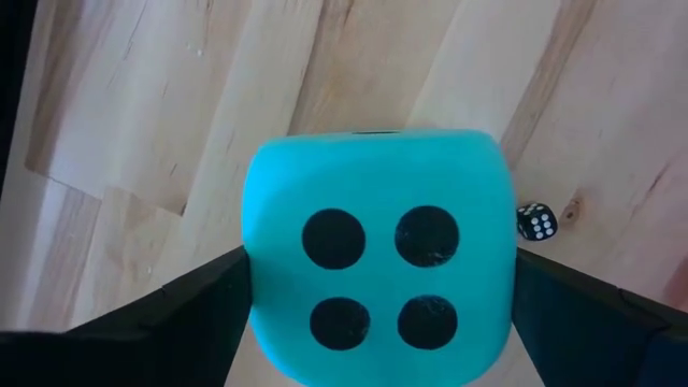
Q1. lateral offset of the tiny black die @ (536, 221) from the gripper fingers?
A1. 7.6 centimetres right, roughly.

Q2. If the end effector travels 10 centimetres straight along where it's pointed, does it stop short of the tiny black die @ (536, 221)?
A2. No

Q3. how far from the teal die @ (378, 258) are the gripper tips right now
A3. Distance is 1.5 centimetres.

